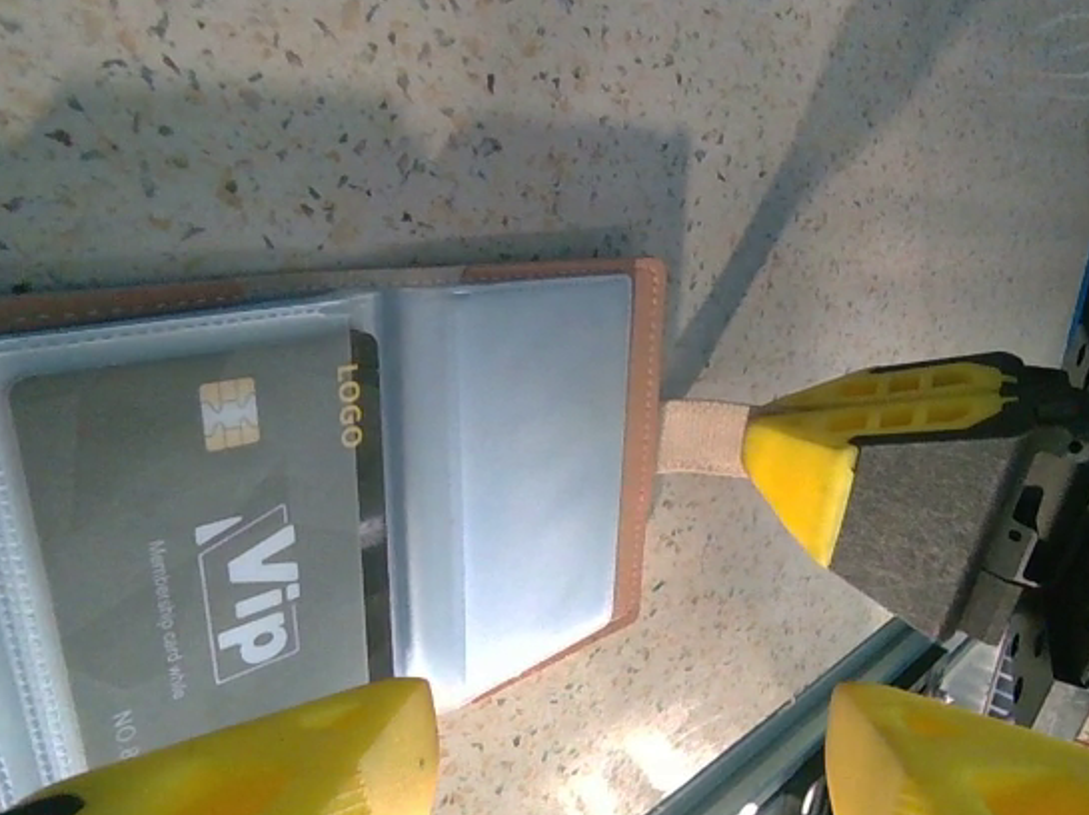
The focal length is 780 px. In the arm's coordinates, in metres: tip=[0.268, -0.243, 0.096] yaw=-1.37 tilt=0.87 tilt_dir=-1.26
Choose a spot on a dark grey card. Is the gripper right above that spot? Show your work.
Dark grey card: pixel (190, 482)
Going straight down, the gripper lands at: (315, 528)
Offset right in the image ≈ -0.018 m
Offset up in the image ≈ 0.016 m
Image right, in the arm's axes = (cos(yaw), sin(yaw)) = (cos(-1.37), sin(-1.37)) = (0.199, -0.980)
Image up, in the arm's axes = (-sin(yaw), cos(yaw)) = (0.980, 0.199)
Move = offset right × image right + offset up × image up = -0.018 × (0.199, -0.980) + 0.016 × (0.980, 0.199) = (0.012, 0.021) m
Goal = tip + move = (0.268, -0.243) + (0.012, 0.021) = (0.280, -0.222) m
Distance to move = √(0.012² + 0.021²) = 0.024 m
Lined up (within 0.02 m)? 0.024 ≥ 0.02, so no
